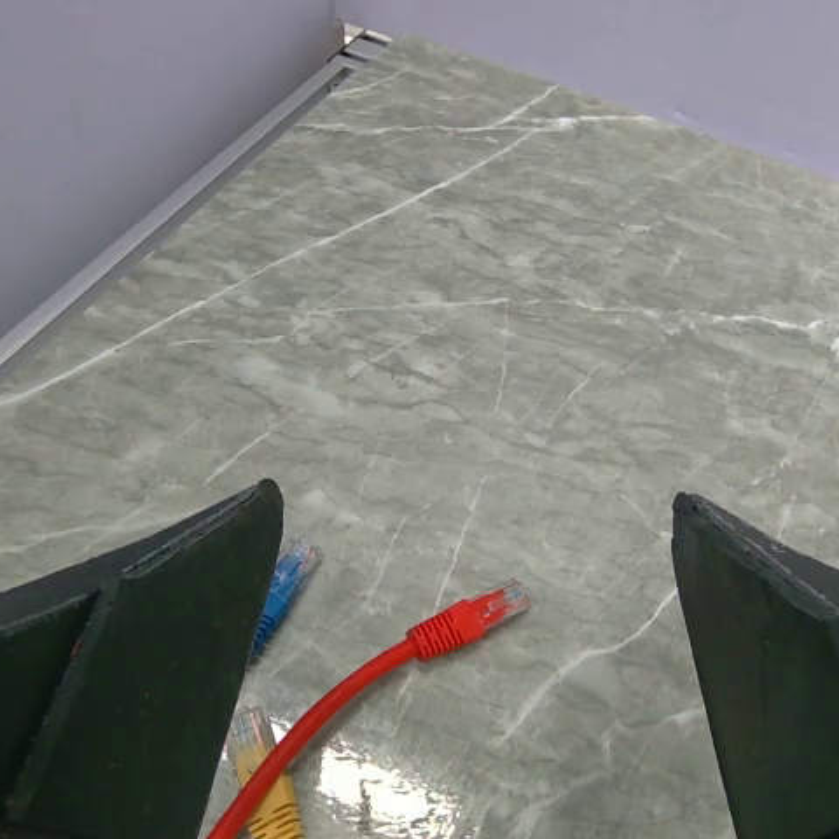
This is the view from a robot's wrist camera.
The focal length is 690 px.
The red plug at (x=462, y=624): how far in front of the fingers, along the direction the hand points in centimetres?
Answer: 1 cm
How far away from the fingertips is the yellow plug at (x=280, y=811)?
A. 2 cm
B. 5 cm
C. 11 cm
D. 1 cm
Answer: C.
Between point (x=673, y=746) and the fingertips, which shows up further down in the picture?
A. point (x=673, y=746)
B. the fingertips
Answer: A.
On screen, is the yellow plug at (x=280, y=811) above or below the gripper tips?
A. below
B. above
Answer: A.
